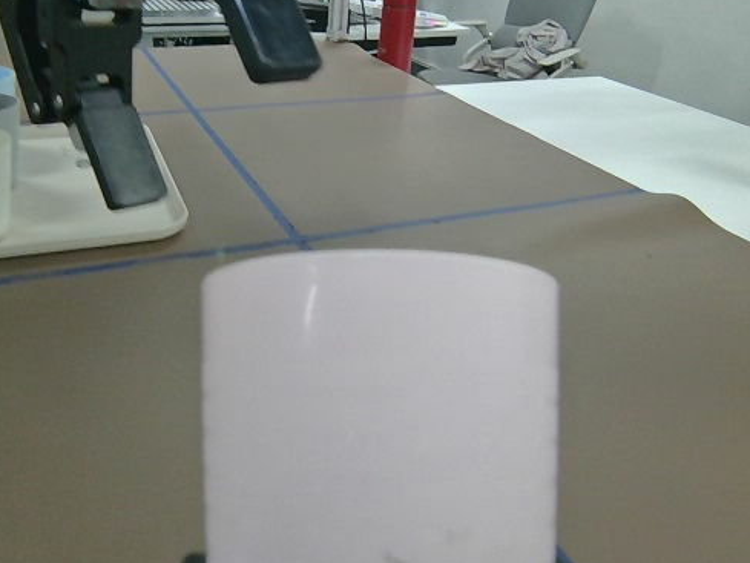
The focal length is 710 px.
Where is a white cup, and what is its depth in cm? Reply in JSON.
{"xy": [381, 381], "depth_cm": 10.0}
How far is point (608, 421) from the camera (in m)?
0.405
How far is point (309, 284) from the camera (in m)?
0.104
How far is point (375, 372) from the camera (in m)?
0.100
